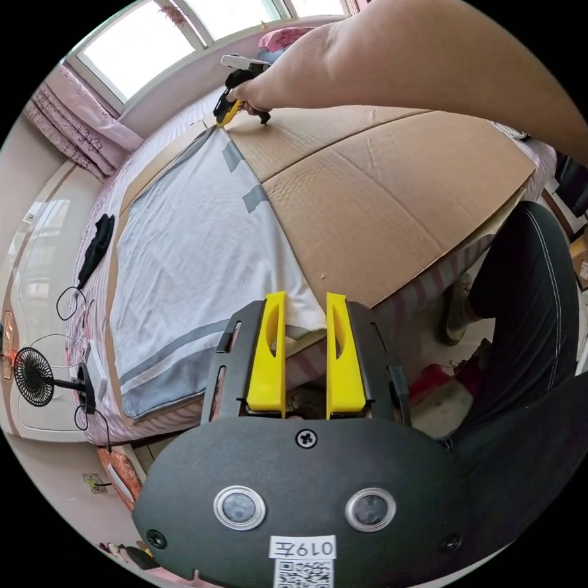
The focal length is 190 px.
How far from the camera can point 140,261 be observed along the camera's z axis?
1.092 ft

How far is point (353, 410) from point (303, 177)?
0.30m

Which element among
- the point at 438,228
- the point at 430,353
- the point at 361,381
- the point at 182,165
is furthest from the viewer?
the point at 430,353

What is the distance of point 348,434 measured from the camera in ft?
0.15

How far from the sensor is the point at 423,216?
7.48 inches

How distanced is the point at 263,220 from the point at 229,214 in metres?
0.07

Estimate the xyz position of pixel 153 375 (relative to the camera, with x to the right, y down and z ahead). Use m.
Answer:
(-0.233, 0.134, 0.240)

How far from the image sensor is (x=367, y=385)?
0.07m

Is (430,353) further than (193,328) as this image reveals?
Yes

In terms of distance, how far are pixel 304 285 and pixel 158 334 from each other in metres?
0.25

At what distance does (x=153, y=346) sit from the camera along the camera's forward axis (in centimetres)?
25.3

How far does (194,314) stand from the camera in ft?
0.79

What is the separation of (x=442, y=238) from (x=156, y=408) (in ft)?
1.57

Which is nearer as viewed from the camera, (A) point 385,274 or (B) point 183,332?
(A) point 385,274

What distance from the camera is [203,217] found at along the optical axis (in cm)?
29.9

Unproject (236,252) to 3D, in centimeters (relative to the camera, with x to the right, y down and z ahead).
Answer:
(-8.2, -5.8, 25.2)

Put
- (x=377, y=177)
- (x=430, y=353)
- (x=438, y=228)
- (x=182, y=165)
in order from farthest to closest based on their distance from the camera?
1. (x=430, y=353)
2. (x=182, y=165)
3. (x=377, y=177)
4. (x=438, y=228)

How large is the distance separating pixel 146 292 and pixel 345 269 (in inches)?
13.99

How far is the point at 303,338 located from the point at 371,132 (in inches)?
14.63

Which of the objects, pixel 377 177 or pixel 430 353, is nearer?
pixel 377 177

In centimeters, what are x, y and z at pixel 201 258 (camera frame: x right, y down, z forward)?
(-14.5, -5.5, 27.0)

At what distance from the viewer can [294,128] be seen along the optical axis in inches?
11.90

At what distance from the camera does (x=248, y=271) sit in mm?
237
